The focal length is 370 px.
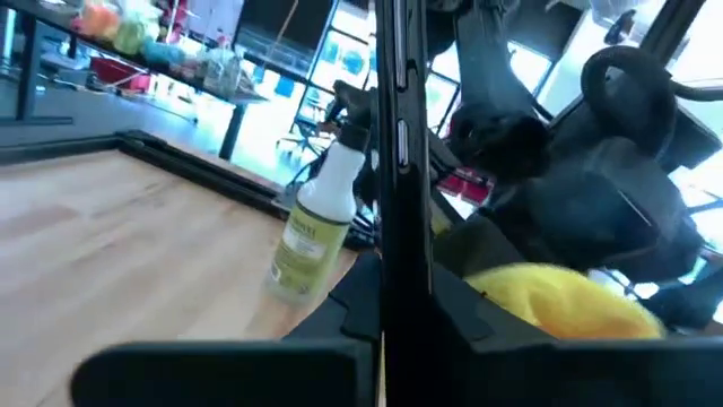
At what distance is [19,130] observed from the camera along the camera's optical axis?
98.35 inches

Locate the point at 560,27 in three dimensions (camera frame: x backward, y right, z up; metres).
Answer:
(-3.076, 1.673, 1.522)

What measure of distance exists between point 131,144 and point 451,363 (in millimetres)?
727

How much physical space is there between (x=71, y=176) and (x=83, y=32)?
7.044 ft

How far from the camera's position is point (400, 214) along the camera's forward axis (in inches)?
3.15

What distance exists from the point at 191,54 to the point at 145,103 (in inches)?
111.37

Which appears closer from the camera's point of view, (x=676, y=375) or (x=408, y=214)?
(x=676, y=375)

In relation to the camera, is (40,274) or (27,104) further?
(27,104)

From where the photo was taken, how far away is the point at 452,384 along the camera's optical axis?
0.227ft

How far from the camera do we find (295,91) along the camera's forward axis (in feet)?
12.952

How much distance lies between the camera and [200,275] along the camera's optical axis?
411 mm

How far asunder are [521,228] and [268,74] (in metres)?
4.135

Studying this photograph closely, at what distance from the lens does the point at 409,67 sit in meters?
0.080

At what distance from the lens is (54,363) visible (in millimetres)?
256

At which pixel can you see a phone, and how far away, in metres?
[392,147], 0.080 metres

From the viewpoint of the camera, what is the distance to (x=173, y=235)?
18.11 inches

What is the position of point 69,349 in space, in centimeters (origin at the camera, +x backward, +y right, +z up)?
(-26.9, -21.9, -10.7)

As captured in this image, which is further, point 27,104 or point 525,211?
point 27,104
